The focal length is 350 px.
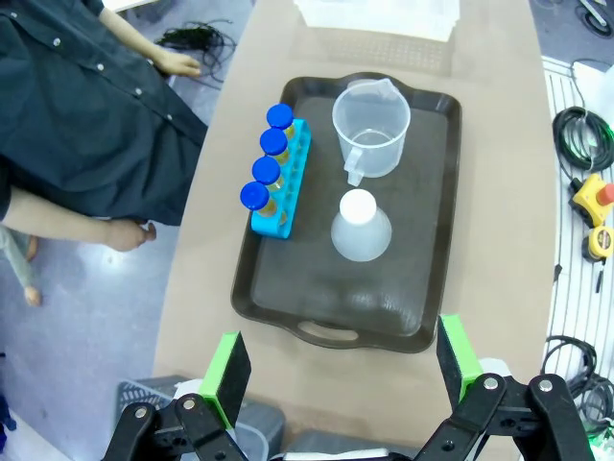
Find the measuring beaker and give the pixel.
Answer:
(370, 120)

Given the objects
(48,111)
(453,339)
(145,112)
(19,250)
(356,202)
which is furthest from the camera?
(19,250)

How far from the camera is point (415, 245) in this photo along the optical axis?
477 millimetres

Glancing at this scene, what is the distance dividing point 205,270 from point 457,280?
37.8 centimetres

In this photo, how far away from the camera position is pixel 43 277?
169.9 cm

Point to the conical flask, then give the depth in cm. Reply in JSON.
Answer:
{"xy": [359, 225], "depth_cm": 36.4}

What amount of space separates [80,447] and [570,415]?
231.4 cm

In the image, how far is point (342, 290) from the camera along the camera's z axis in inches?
19.00

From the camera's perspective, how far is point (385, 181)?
1.648 ft

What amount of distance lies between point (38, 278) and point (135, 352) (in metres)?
0.92

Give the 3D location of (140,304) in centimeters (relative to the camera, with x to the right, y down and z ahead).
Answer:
(-82.1, 33.6, 154.1)

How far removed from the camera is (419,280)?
467 mm

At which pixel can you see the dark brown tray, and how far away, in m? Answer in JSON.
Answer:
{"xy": [317, 322], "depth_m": 0.480}

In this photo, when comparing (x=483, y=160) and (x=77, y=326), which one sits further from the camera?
(x=77, y=326)

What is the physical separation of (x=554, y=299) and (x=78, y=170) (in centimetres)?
89.3

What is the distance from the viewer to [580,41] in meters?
1.30

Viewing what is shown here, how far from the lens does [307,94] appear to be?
554mm

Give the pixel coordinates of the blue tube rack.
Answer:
(283, 182)

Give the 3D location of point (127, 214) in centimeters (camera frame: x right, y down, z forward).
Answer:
(-37.2, -4.3, 64.7)

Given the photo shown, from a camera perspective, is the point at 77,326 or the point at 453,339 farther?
the point at 77,326

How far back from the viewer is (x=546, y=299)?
43.1 centimetres
